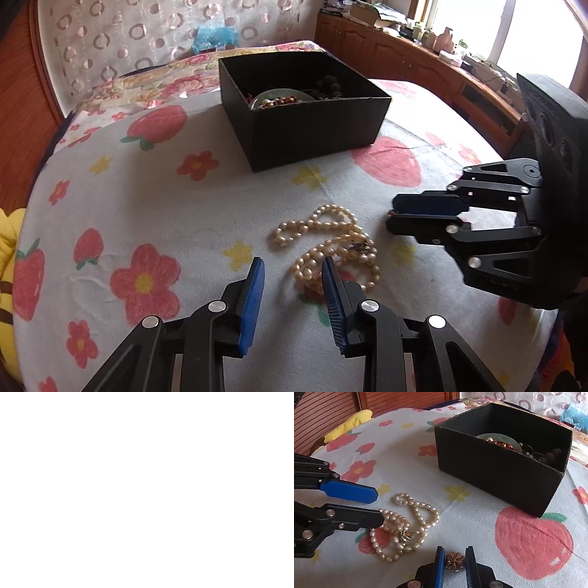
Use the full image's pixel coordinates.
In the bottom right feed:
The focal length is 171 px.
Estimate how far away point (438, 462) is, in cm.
20.8
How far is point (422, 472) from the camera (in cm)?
19.6
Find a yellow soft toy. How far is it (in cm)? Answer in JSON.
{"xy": [351, 423], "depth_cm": 46.2}
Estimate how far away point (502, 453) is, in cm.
13.0
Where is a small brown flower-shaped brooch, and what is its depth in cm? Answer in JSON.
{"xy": [455, 561], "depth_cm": 12.4}
